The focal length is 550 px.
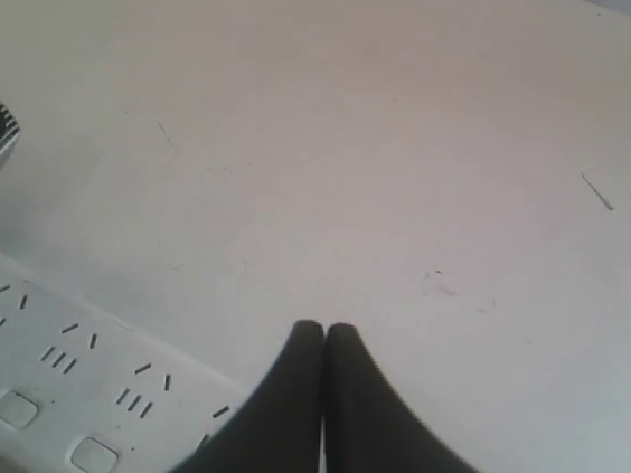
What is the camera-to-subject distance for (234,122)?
0.40 m

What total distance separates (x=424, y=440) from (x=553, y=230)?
0.33 meters

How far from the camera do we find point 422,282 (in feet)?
1.10

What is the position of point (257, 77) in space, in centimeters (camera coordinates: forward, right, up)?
(43.2, -4.5, 12.5)

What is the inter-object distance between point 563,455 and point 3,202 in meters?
0.34

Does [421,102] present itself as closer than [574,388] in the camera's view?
No

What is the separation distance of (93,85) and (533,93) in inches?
13.82

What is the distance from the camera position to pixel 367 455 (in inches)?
2.79

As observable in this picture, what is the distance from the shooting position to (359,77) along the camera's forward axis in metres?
0.45

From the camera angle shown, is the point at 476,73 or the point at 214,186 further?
the point at 476,73

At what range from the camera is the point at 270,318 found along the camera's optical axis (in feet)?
1.01

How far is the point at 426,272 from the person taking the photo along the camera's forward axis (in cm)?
34.1

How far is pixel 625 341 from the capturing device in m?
0.33

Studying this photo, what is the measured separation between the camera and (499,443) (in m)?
0.28

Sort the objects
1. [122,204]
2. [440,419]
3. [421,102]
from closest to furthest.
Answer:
[440,419]
[122,204]
[421,102]

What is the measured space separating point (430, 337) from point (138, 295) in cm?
16.4

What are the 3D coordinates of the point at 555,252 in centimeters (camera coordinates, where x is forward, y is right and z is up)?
(36.1, 15.7, -1.0)

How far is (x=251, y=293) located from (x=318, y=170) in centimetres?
10.9

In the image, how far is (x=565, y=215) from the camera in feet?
1.25

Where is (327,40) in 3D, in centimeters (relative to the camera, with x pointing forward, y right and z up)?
(47.3, 1.0, 17.0)

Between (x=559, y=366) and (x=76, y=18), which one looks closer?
(x=559, y=366)

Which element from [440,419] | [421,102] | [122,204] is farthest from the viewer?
[421,102]

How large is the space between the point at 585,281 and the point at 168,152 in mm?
284
